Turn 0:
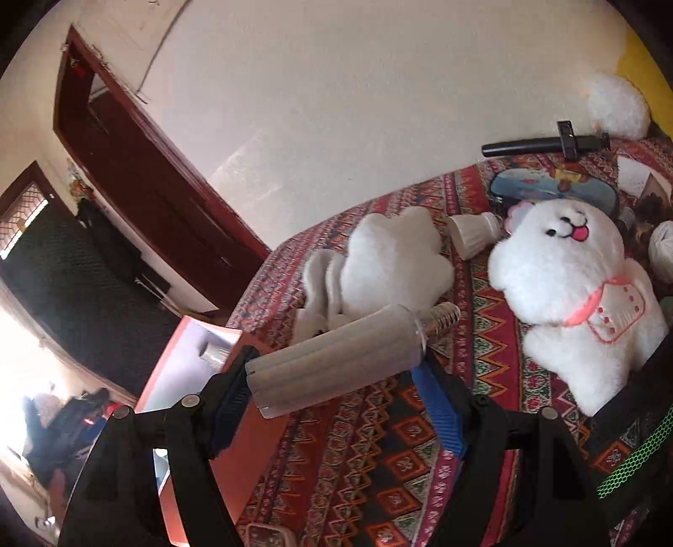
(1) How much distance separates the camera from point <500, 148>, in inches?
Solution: It's roughly 15.6 inches from the lens.
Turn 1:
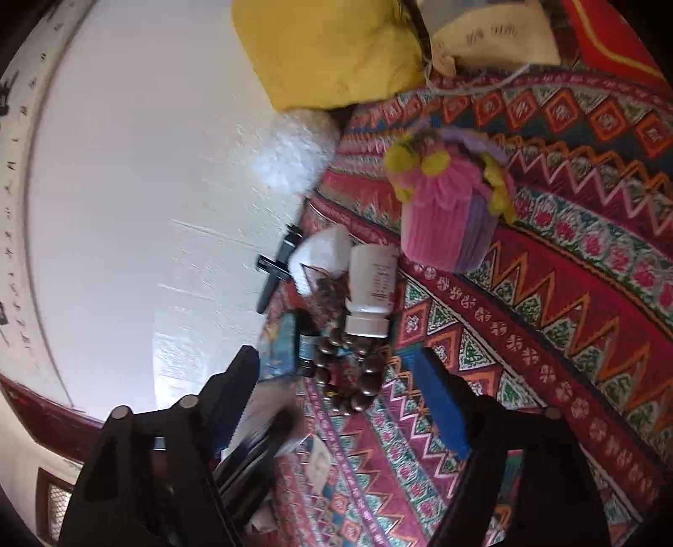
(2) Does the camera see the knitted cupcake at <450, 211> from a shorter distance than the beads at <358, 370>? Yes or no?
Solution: yes
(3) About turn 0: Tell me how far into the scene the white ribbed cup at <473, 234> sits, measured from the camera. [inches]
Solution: Roughly 10.9 inches from the viewpoint.
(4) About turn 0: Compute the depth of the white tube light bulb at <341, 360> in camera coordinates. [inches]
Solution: I'd estimate 3.8 inches.
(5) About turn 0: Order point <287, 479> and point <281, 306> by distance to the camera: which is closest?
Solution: I'd say point <287, 479>.
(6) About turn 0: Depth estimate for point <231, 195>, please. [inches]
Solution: 32.6 inches, roughly.
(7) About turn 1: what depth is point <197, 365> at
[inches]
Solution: Point <197, 365> sits about 27.6 inches away.
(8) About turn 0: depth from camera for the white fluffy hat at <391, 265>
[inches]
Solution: It's 11.1 inches away.
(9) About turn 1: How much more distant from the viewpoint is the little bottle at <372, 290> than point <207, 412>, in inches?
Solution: 5.7 inches behind.
